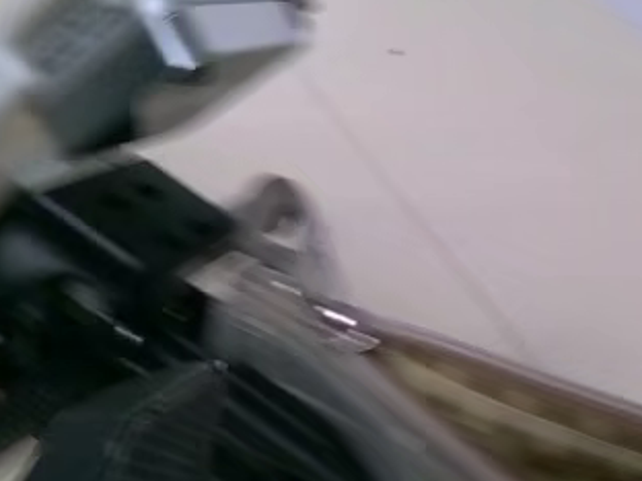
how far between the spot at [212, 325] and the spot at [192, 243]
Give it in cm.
My estimate is 1.9 cm.
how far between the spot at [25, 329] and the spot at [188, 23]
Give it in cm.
My estimate is 7.8 cm.
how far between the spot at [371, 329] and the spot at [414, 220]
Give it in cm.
My estimate is 24.4 cm.
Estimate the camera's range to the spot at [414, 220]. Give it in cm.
It's roughly 41.4 cm from the lens.
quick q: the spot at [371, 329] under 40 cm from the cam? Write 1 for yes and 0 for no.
1
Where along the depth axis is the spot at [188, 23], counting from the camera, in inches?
5.4 in, roughly.
